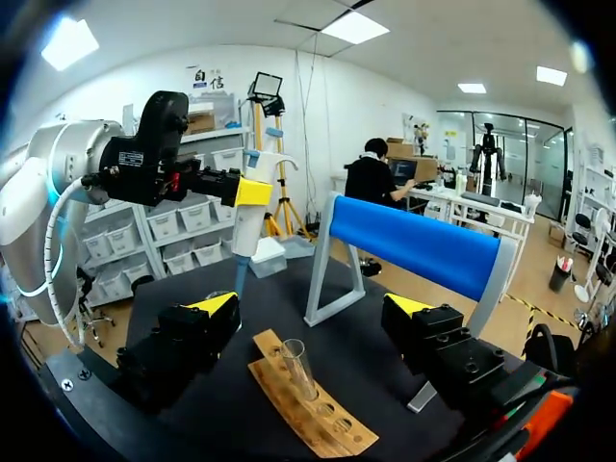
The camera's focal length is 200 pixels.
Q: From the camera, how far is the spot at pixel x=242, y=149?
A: 164.6 centimeters
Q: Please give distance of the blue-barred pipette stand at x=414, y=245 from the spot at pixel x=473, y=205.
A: 149.8 centimeters
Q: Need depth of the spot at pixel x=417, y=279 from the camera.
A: 160.6 centimeters
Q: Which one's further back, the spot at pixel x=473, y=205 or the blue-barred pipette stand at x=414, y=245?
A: the spot at pixel x=473, y=205
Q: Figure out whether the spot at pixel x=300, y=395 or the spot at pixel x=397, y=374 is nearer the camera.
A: the spot at pixel x=300, y=395
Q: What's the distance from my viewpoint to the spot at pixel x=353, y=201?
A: 30.9 centimeters
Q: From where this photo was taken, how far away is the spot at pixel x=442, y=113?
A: 426.9 centimeters
